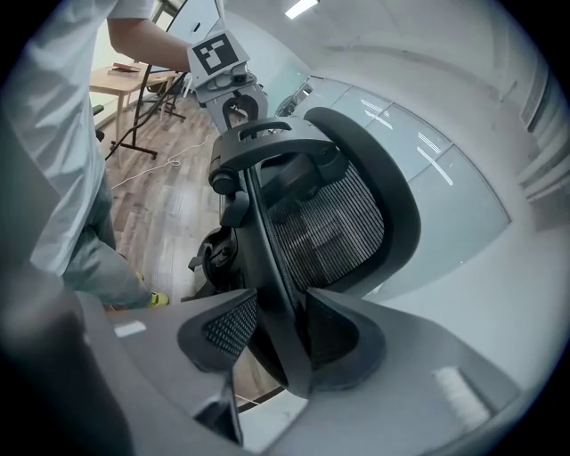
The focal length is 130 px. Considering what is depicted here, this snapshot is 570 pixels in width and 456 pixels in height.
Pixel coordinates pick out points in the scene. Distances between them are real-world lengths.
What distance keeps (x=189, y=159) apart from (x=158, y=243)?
1100mm

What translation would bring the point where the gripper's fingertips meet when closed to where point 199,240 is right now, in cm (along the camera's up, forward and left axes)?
(-7.4, 89.3, 67.9)

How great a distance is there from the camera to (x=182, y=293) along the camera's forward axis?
0.724 meters

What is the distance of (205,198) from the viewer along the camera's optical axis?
1.241 metres

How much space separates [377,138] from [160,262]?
107.18 inches

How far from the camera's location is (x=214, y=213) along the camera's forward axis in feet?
4.014

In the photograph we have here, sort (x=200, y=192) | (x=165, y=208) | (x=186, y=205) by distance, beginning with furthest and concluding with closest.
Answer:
(x=200, y=192)
(x=186, y=205)
(x=165, y=208)

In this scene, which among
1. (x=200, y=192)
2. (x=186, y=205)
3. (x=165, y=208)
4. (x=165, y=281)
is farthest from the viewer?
(x=200, y=192)

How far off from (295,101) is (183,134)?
2.614 m

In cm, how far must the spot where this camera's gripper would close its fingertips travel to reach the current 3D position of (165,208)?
128.6

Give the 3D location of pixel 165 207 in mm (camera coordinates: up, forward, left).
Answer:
(155, 918, 1000)

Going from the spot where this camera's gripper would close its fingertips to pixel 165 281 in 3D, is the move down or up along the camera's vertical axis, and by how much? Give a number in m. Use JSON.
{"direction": "down", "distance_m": 0.323}

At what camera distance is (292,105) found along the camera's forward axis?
263.0cm

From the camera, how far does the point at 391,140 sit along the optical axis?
4.352 feet

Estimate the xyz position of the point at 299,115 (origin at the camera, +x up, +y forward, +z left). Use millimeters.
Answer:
(2734, 2792, -395)

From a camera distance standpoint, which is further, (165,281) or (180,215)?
(180,215)

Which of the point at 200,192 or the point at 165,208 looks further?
the point at 200,192

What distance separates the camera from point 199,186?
1256 mm

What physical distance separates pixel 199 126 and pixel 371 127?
2806mm

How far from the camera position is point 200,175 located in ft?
4.423

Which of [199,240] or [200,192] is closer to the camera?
[199,240]

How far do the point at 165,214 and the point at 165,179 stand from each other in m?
0.408

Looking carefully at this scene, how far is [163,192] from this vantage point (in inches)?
37.61

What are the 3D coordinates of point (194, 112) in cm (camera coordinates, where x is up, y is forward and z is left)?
(226.9, 193.6, 179.1)

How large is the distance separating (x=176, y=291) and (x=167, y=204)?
2.381ft

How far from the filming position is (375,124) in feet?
4.869
